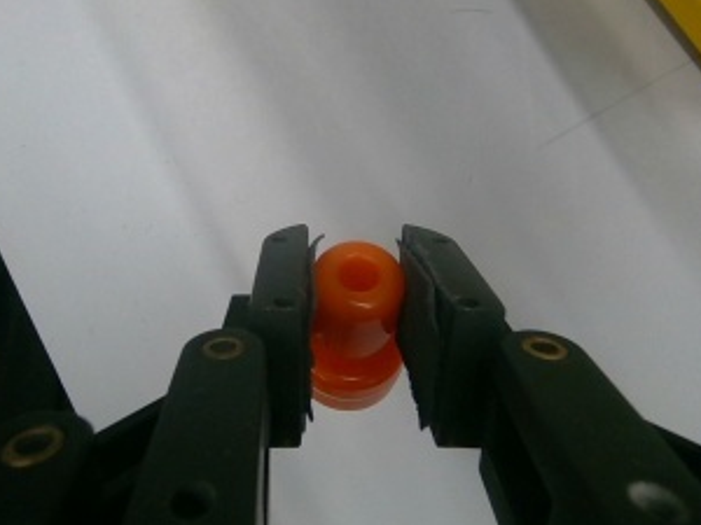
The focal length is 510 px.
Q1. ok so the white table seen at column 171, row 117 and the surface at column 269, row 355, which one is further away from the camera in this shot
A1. the white table seen at column 171, row 117

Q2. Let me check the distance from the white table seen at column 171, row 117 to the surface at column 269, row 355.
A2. about 161mm

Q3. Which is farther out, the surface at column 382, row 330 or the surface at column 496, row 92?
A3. the surface at column 496, row 92

